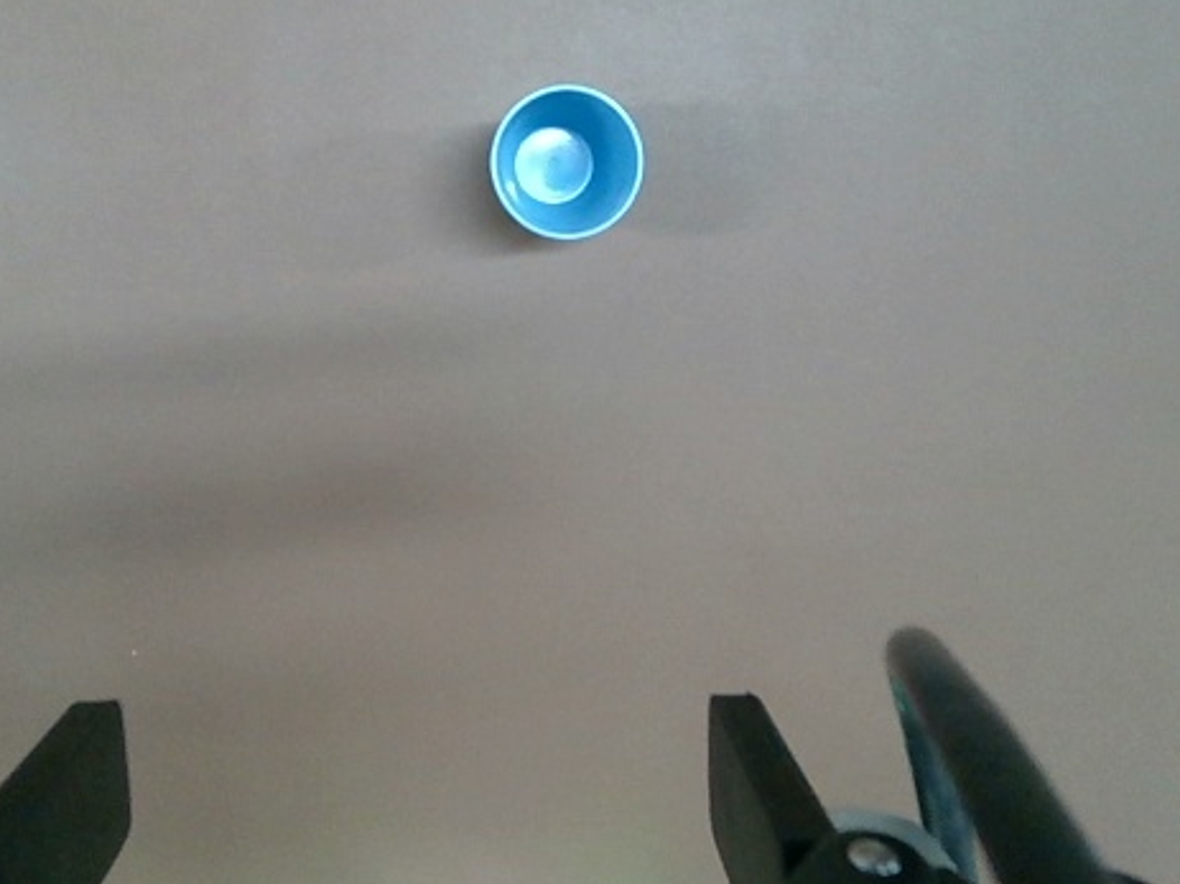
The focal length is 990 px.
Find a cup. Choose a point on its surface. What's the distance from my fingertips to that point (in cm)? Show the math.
Where the fingertips would meet: pixel (420, 706), depth ≈ 16.4 cm
Cup: pixel (567, 159), depth ≈ 59.9 cm
Forward = object depth - fingertip depth = 59.9 - 16.4 = 43.5 cm
Right of the fingertips ≈ 6.0 cm
Down from the fingertips ≈ -17.4 cm
Total distance = √(forward² + right² + down²) = √(43.5² + 6.0² + (-17.4)²) = 47.2 cm
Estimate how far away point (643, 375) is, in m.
0.635
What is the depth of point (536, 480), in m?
0.647
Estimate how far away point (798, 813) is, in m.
0.114
